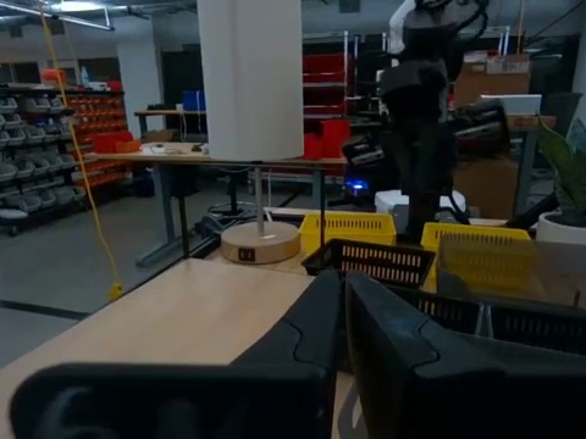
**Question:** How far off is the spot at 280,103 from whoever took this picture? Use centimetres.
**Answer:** 64

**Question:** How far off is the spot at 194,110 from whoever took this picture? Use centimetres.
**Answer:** 393

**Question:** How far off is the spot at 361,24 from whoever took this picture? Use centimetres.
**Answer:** 392

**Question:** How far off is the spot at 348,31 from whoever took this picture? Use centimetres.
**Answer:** 397

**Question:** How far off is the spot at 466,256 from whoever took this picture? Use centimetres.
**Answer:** 55

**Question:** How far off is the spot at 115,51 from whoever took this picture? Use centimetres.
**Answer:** 450

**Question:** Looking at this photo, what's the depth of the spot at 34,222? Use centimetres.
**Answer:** 347

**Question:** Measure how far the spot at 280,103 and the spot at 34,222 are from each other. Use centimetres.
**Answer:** 358

